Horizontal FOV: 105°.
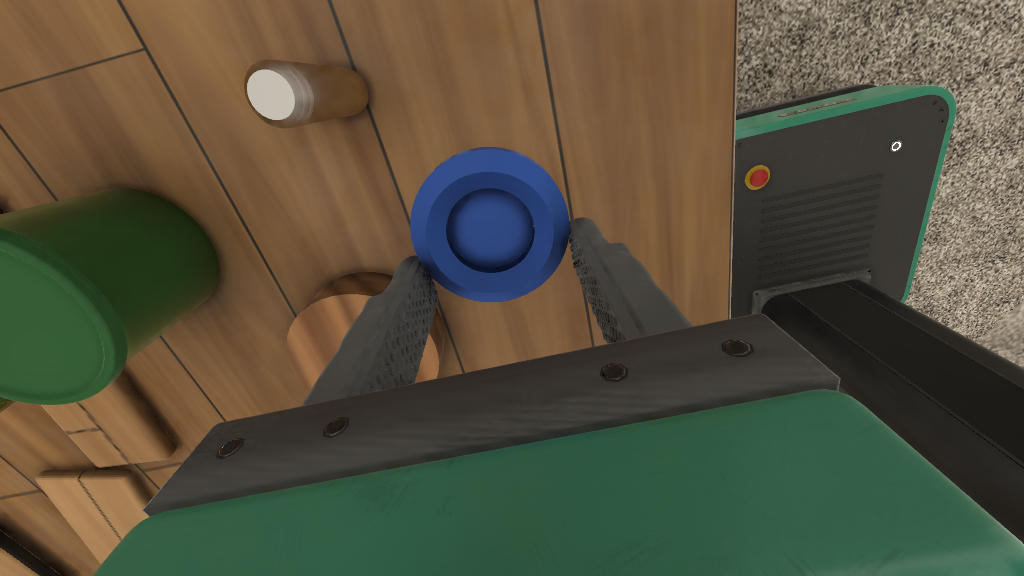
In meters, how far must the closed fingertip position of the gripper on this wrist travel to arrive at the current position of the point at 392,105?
0.152

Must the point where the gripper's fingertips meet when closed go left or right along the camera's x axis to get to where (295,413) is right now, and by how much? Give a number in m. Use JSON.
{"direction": "left", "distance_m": 0.037}

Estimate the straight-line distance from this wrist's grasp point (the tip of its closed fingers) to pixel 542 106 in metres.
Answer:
0.137

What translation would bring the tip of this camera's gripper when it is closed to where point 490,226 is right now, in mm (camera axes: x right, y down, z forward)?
(-4, -15, -10)

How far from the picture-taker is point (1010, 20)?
890 mm

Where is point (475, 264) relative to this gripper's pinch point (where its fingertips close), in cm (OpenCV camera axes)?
(-1.1, 0.2, -0.2)

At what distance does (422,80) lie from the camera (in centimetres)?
25.7

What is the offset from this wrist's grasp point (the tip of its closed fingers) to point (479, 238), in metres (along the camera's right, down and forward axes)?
(-0.009, -0.010, -0.007)

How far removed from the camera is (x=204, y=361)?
353 mm

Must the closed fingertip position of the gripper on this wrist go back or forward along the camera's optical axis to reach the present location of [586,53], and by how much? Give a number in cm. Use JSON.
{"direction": "forward", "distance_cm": 6.7}

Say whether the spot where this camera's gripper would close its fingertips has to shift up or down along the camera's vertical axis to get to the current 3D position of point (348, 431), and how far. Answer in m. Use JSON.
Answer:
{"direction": "down", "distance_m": 0.038}

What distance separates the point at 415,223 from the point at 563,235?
2.46 inches

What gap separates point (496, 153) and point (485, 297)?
0.206ft

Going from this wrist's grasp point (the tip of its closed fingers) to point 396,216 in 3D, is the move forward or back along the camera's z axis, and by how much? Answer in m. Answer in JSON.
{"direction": "forward", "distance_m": 0.112}

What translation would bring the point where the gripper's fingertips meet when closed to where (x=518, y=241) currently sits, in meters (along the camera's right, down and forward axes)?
(0.008, -0.008, -0.006)

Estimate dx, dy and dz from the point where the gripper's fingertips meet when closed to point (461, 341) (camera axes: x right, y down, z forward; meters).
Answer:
(-0.039, 0.060, 0.164)

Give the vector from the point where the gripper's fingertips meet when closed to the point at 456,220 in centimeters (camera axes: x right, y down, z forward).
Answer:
(-1.9, -1.7, -1.1)

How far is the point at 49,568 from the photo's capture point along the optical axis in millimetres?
469

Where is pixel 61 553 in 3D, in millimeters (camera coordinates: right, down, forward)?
(-538, 317, 475)

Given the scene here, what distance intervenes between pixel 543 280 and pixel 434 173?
6.6 centimetres
